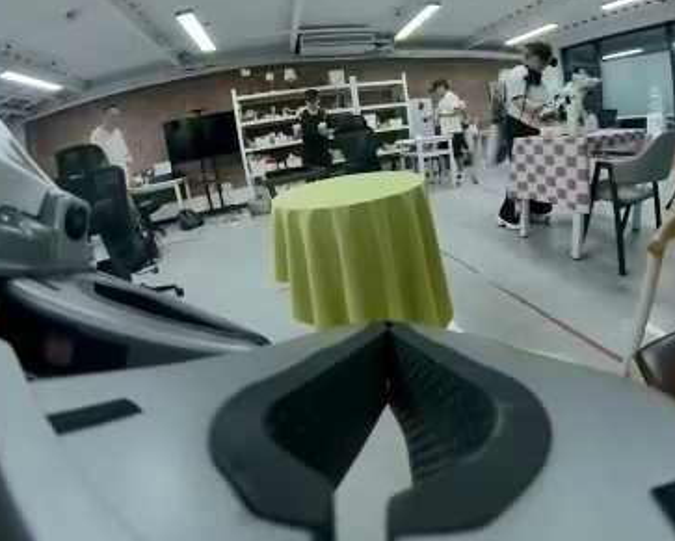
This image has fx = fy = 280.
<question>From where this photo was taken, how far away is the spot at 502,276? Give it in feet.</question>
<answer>4.9</answer>
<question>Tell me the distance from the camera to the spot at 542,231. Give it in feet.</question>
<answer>5.9</answer>
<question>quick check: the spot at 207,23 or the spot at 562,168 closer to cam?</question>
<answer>spot at 562,168</answer>
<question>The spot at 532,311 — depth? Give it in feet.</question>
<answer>3.8</answer>
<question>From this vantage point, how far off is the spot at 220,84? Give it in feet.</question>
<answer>13.1</answer>
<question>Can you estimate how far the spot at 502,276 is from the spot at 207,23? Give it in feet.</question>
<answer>14.8</answer>
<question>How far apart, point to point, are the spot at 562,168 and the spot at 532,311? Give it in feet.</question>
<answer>2.9</answer>
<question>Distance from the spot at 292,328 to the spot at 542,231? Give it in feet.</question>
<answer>6.2</answer>
